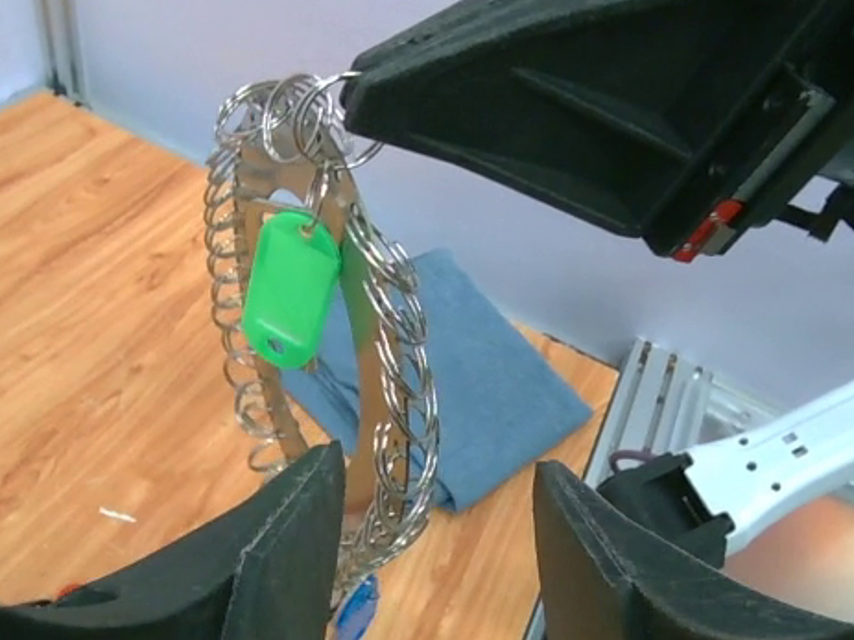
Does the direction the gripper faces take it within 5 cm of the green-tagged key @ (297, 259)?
Yep

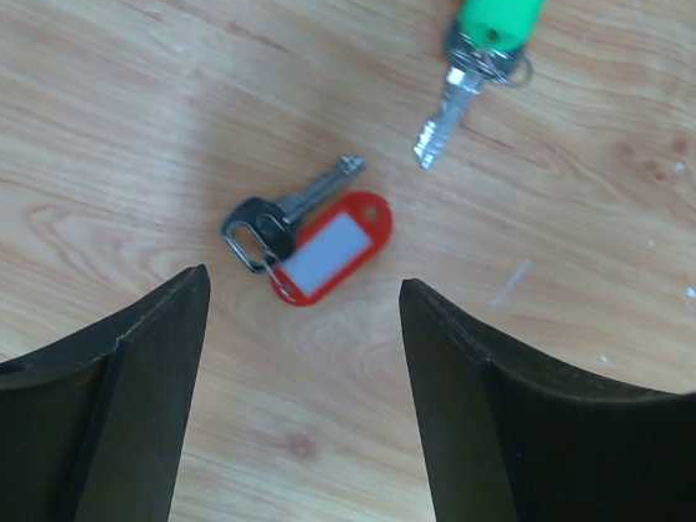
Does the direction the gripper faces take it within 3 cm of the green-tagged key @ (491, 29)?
Nope

